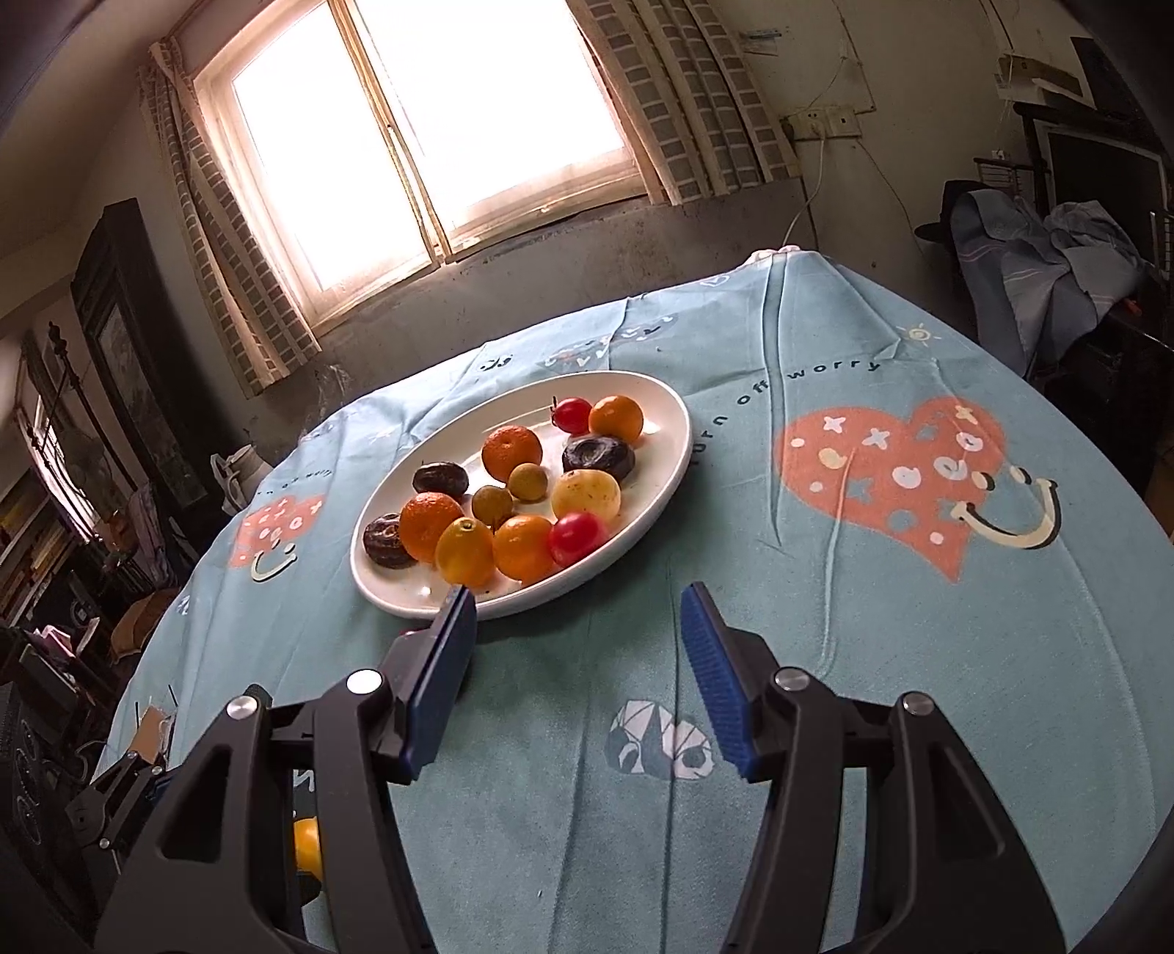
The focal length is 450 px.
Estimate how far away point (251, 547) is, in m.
0.418
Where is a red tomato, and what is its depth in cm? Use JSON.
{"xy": [577, 534], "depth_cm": 22.2}
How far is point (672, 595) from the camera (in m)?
0.208
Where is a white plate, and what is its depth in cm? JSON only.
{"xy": [413, 591], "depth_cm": 27.4}
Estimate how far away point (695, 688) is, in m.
0.167
